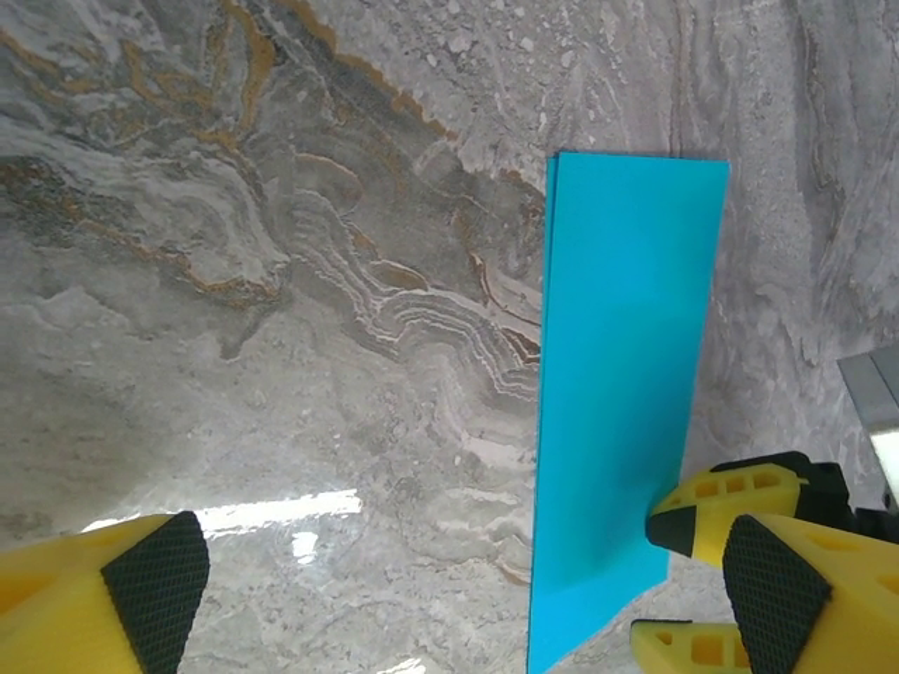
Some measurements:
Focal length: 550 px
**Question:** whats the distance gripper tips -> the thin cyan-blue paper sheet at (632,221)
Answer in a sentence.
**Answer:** The gap from the gripper tips to the thin cyan-blue paper sheet is around 13.2 cm.

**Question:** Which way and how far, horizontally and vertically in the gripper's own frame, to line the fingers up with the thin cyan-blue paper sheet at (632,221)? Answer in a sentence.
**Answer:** Aligning the claw with the thin cyan-blue paper sheet at (632,221) in the gripper's frame takes 5.7 cm to the right and 2.7 cm up.

